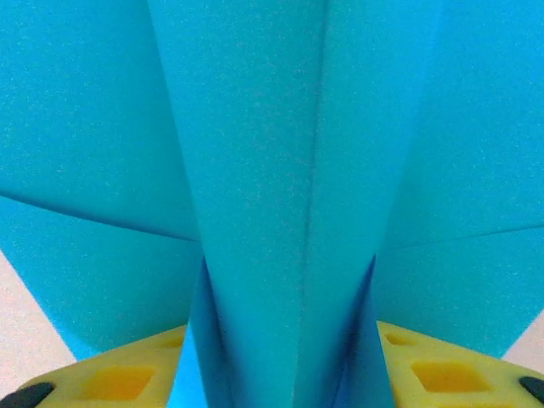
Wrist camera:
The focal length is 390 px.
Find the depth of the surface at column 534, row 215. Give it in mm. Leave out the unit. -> 85
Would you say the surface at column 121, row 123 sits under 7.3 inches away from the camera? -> Yes
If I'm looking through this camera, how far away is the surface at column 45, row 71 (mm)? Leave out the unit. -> 79
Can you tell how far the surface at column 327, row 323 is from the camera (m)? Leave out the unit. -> 0.082
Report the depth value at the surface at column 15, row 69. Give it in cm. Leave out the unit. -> 7.9
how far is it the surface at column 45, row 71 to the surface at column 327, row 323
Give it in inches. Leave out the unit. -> 3.1
